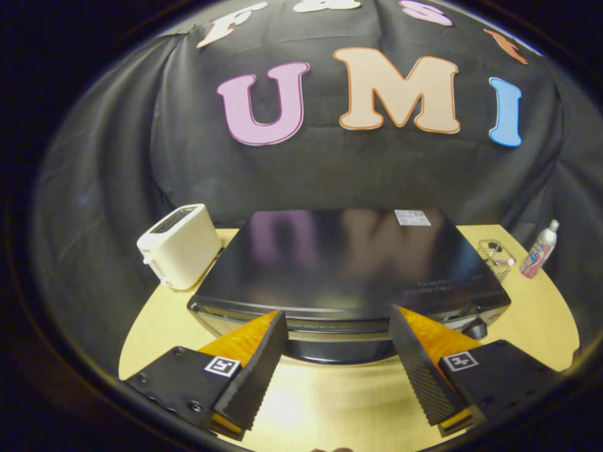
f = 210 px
**Question:** Quick one: depth of the small white label at 412,217, in metres? Answer in JSON.
**Answer:** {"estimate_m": 0.259}

**Question:** i need the depth for the black draped cloth at 335,169
Report lengths in metres. Answer in JSON.
**Answer:** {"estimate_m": 0.554}

**Question:** Please tell me the depth of the spot at 244,255 as seen from the camera. Report lengths in metres. Answer in JSON.
**Answer:** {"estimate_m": 0.229}

**Question:** Can you estimate how far the black draped cloth at 335,169 is from the spot at 189,347, in metres? Answer in JSON.
**Answer:** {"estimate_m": 0.614}

**Question:** What's the range from the camera to the spot at 277,126, in metres? Answer in JSON.
**Answer:** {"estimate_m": 0.519}

**Question:** Does the spot at 227,120 sit beyond the 0.4 metres mark from the camera? Answer in JSON.
**Answer:** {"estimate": true}

**Question:** I want to know how far the spot at 214,127 is from the camera. Report lengths in metres. Answer in JSON.
**Answer:** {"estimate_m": 0.556}

**Question:** From the camera's point of view, which is nearer: the spot at 174,224 or the spot at 189,347? Answer in JSON.
**Answer:** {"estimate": "spot at 189,347"}

